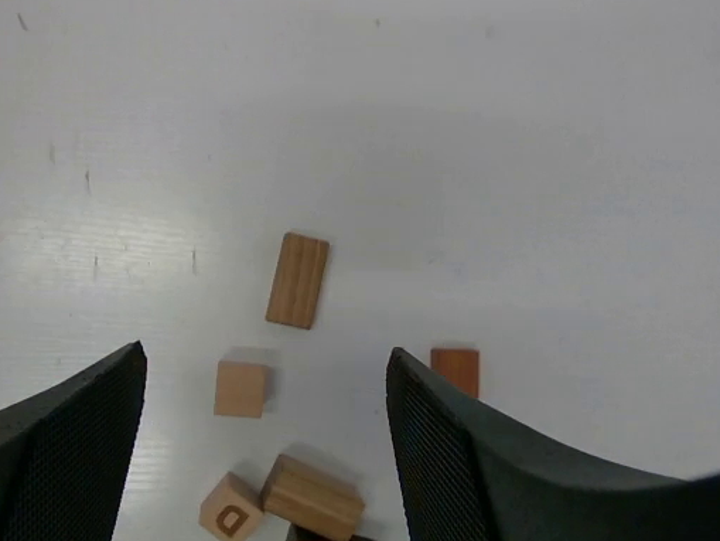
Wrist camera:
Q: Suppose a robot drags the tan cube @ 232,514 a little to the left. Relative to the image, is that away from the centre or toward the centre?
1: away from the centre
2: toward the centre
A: 1
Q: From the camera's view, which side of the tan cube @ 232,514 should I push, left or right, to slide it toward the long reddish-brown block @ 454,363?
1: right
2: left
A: 2
